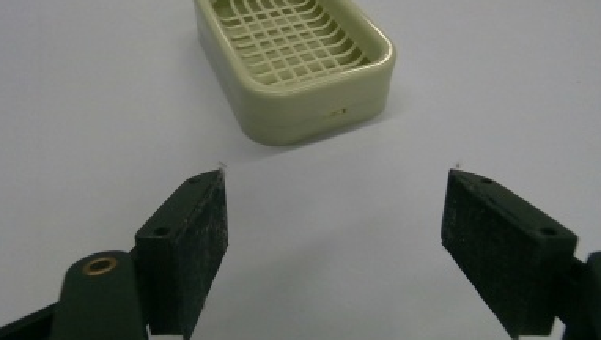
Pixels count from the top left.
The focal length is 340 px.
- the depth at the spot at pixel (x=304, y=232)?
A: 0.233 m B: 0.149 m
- B
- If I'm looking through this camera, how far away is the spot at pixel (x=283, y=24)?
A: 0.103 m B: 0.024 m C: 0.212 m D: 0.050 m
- C
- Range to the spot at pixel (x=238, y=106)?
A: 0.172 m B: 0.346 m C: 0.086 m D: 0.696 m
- A
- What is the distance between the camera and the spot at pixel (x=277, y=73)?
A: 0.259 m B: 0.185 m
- B
